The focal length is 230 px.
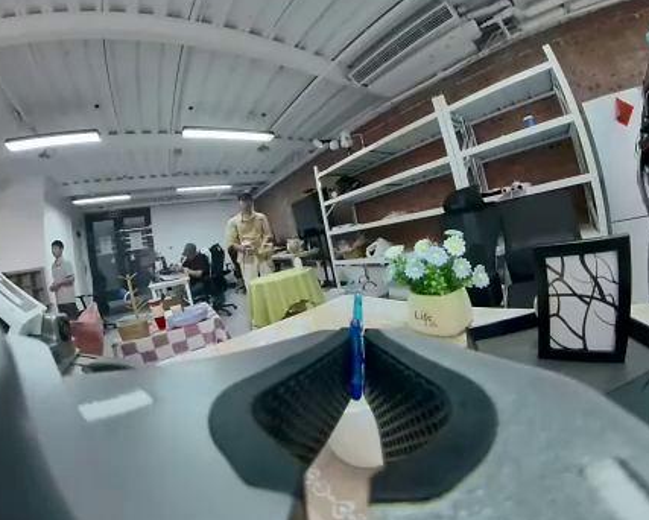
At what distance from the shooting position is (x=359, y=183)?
106.55 inches

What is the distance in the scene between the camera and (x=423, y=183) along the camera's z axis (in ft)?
7.808

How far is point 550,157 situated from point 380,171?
2.028m

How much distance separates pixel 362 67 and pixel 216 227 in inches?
184.70

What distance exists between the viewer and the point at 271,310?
1.836 m

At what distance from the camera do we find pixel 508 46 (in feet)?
3.885

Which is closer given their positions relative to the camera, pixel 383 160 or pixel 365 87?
pixel 365 87

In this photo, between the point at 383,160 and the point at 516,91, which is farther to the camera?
the point at 383,160

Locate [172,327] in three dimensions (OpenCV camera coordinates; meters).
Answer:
(-0.861, 0.402, 1.228)

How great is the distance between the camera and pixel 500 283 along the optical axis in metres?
0.969

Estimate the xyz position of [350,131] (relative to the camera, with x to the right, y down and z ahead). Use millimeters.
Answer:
(353, -1953, 3134)

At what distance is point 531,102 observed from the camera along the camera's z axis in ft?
4.094

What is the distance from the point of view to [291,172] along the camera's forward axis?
176.34 inches

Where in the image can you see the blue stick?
(354, 356)

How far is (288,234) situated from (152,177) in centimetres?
322.9

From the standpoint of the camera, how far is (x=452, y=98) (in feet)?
6.064

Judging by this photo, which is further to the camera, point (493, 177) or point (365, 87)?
point (365, 87)

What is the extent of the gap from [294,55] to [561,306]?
259.8 centimetres
